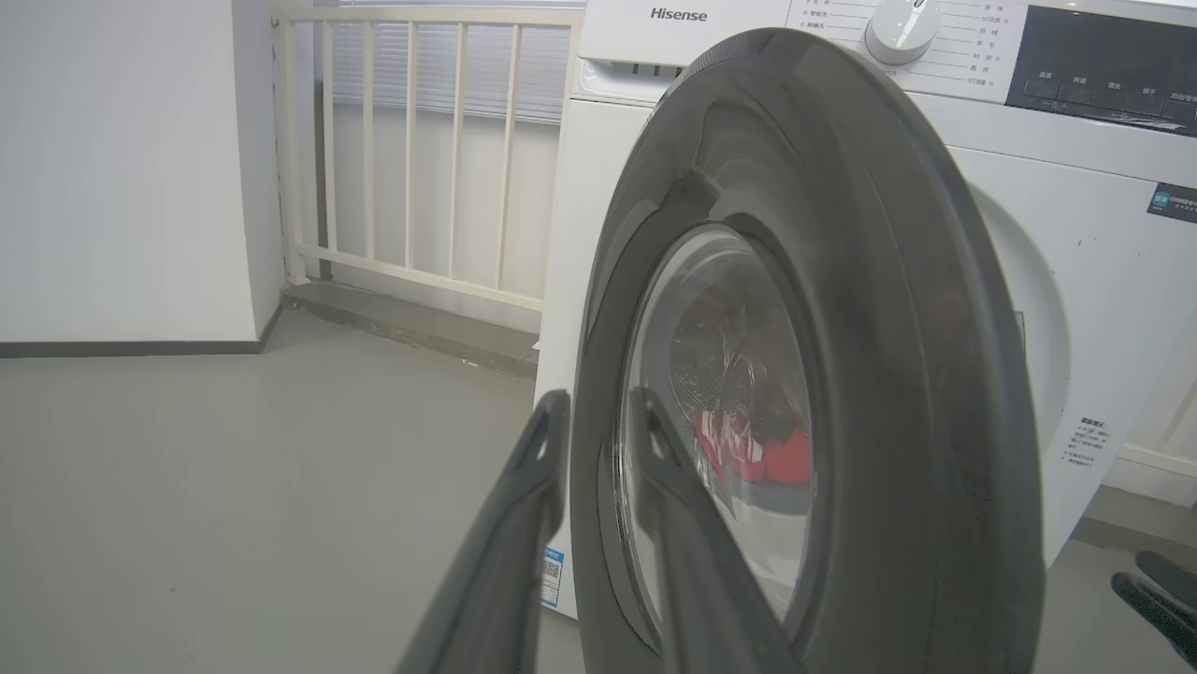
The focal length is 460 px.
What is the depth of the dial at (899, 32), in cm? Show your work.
Actual size ≈ 5.6 cm
Edges: (865, 32), (936, 32)
Size in the image = 936 - 865 = 71 px
Distance from the camera = focal length * actual size / size in the image = 460 * 5.6 / 71 = 36.3 cm
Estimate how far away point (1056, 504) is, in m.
0.429
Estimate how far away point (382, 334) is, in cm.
166.7
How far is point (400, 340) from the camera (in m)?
1.653
